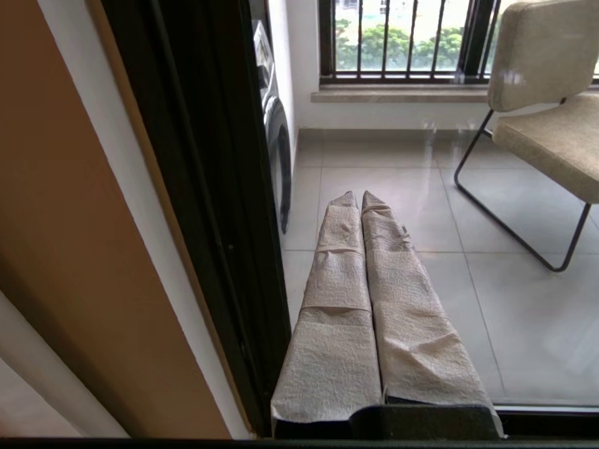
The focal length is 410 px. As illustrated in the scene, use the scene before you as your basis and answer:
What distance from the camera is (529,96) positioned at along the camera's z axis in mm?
1466

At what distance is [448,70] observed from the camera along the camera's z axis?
1872mm

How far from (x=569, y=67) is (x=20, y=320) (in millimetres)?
1795

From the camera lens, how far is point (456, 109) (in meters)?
1.869

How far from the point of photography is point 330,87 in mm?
1891

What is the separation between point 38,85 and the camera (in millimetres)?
341

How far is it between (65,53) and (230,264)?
1.317ft

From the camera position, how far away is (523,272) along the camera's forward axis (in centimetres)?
138.9

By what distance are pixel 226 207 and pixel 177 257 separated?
0.329 ft

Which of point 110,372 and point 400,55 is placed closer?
point 110,372

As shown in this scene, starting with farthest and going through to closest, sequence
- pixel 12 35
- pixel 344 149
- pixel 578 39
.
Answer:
pixel 344 149 → pixel 578 39 → pixel 12 35

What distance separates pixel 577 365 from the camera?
1131 mm

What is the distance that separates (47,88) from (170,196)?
18.4 cm

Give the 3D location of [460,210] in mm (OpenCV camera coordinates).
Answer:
(666, -55, 1632)

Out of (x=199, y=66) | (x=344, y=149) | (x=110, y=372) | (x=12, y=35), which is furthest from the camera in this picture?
(x=344, y=149)

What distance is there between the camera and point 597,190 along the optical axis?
1142 mm

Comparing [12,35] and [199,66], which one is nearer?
[12,35]

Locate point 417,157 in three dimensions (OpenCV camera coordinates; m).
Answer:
(0.555, -0.309, 1.877)

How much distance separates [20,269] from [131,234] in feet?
0.517

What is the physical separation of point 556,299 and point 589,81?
0.898 metres

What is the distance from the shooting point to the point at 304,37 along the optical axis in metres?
1.729

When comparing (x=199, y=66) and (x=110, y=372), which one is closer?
(x=199, y=66)

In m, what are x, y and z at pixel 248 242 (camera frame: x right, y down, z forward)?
(-0.077, 0.029, 0.637)
